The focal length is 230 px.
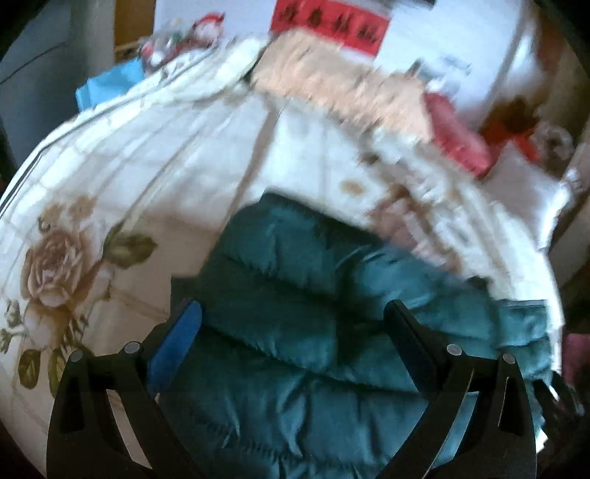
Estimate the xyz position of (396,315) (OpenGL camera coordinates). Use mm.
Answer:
(49, -35, -94)

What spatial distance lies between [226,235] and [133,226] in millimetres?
157

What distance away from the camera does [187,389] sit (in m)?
0.093

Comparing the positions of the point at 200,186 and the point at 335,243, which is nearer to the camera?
the point at 335,243

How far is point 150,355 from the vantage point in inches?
2.41

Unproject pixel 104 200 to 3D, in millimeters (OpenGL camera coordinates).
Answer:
(-247, 53, -221)

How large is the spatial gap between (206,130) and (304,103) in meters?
0.367

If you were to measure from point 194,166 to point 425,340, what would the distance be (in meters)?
0.316

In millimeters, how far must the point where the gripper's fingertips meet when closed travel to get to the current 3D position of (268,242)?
36

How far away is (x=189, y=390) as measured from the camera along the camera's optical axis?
0.305ft

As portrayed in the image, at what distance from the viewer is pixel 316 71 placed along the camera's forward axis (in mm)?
595

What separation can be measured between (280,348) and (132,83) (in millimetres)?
871

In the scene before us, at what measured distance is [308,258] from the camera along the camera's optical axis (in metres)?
0.125

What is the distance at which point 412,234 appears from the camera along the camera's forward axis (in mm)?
285

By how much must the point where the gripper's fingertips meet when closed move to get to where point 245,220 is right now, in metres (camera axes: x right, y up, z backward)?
(-0.028, 0.047, -0.003)

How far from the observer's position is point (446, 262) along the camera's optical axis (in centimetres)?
26.6

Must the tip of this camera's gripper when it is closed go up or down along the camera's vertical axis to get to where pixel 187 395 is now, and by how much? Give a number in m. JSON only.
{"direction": "down", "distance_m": 0.048}

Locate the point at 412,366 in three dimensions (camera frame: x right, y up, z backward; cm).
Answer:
(4.8, -5.0, -7.1)

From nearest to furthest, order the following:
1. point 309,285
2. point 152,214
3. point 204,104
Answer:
point 309,285 → point 152,214 → point 204,104

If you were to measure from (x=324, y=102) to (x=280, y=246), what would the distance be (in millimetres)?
685

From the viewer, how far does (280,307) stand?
0.111 m

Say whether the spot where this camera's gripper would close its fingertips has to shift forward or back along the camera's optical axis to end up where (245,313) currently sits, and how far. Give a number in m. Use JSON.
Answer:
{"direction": "back", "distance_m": 0.024}

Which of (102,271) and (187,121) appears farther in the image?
(187,121)

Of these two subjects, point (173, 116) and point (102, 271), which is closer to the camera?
point (102, 271)

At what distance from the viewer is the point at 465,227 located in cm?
33.3

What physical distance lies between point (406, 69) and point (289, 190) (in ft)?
3.205

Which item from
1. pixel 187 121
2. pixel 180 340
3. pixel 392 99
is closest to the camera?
pixel 180 340
